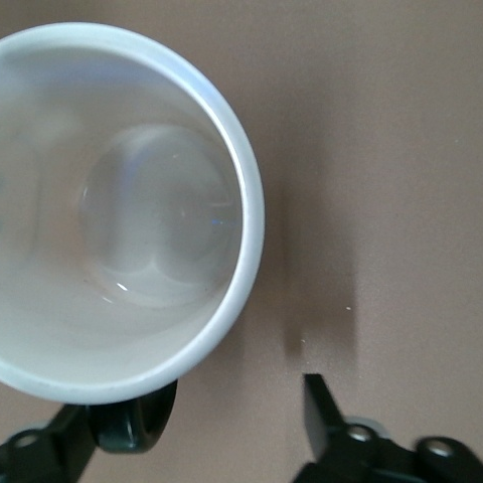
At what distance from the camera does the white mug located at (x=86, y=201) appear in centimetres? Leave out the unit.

18.6

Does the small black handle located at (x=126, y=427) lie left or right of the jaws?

left

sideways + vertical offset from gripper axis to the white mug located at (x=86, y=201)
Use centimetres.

left: 5.8 / up: 7.6

